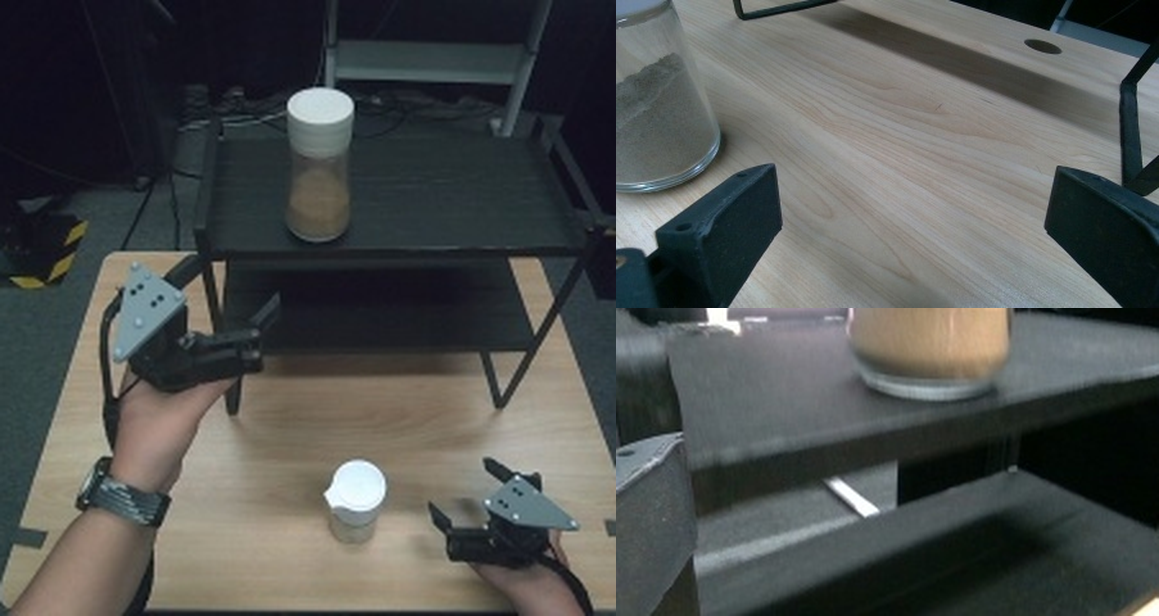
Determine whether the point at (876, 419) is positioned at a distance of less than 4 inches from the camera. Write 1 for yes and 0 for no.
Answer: 0
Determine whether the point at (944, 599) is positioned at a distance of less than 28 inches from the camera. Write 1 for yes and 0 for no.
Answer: 1
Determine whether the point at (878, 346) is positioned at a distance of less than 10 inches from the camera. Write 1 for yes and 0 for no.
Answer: 1
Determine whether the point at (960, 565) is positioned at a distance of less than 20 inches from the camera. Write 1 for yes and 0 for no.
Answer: 1
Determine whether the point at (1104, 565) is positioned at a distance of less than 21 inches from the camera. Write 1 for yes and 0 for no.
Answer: 1
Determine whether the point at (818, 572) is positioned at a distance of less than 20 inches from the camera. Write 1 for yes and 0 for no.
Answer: 1
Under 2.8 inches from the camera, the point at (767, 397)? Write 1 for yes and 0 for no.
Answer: 0
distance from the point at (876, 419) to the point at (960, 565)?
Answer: 8.1 inches
